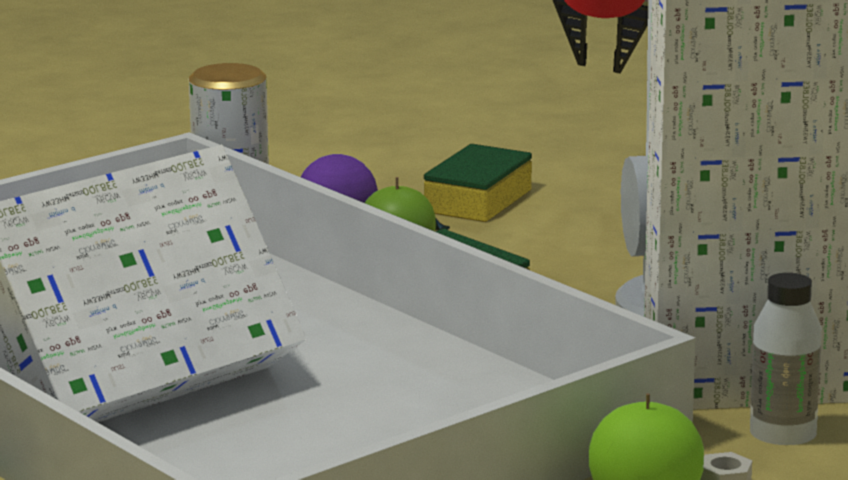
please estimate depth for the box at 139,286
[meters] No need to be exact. 1.9 m.
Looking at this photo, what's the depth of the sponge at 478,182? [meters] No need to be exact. 2.2 m.
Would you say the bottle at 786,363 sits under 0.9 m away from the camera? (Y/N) N.
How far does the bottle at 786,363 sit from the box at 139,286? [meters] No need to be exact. 0.5 m.
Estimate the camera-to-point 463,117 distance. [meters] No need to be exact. 2.5 m.
